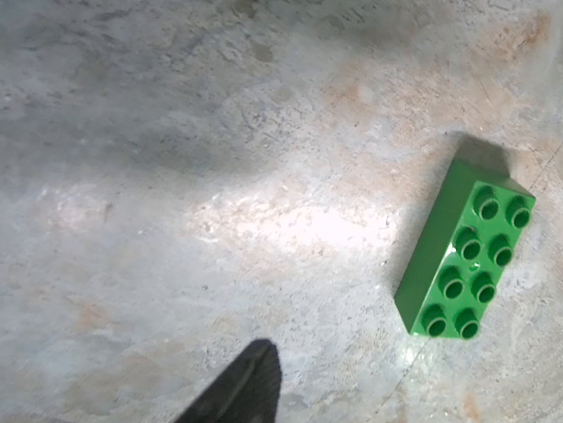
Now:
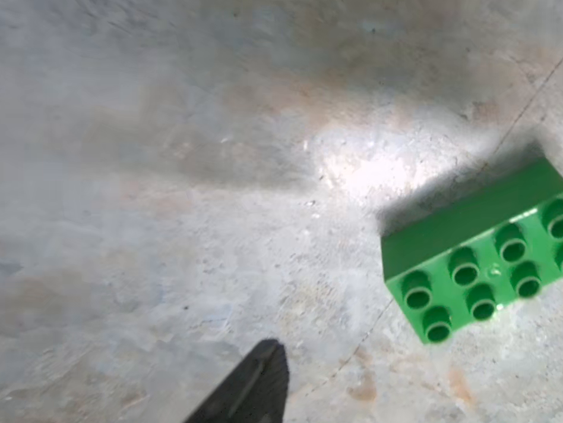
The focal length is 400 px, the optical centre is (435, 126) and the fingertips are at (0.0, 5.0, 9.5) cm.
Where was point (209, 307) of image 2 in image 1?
[288, 361]
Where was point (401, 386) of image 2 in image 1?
[427, 414]
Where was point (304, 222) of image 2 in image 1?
[376, 278]
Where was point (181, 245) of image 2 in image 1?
[276, 308]
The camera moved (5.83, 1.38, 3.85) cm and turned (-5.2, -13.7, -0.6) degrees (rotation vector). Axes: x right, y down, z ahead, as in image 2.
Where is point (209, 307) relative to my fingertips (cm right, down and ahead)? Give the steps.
Same point in image 1: (288, 361)
Lens distortion: small
Corrected for the turn = (288, 361) rotated by (5.2, 13.7, 0.6) degrees = (392, 302)
Disparity in x = 392 − 209 = 183 px
Pixels from centre = 392 − 435 = -43 px
Depth = (focal length × move right − pixels from centre × move ahead) / disparity = (400 × 5.83 − (-43) × 3.85) / 183 = (2332 − (-165.55)) / 183 = 2497.55 / 183 = 13.6 cm
Right of the camera ≈ -7.6 cm
Down from the camera ≈ 5.8 cm
From the fingertips = (right, down, depth) − fingertips = (-7.6, 5.8, 13.6) − (0.0, 5.0, 9.5) = (-7.6, 0.8, 4.1) cm
Would the fingertips close on that exact spot? no
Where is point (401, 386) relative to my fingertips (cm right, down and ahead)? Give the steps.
Same point in image 1: (427, 414)
Lens distortion: small
Corrected for the turn = (427, 414) rotated by (5.2, 13.7, 0.6) degrees = (519, 368)
Disparity in x = 519 − 401 = 118 px
Pixels from centre = 519 − 435 = 84 px
Depth = (focal length × move right − pixels from centre × move ahead) / disparity = (400 × 5.83 − 84 × 3.85) / 118 = (2332 − 323.4) / 118 = 2008.6 / 118 = 17.0 cm
Right of the camera ≈ -1.5 cm
Down from the camera ≈ 10.3 cm
From the fingertips = (right, down, depth) − fingertips = (-1.5, 10.3, 17.0) − (0.0, 5.0, 9.5) = (-1.5, 5.3, 7.5) cm
Would the fingertips close on that exact spot? no
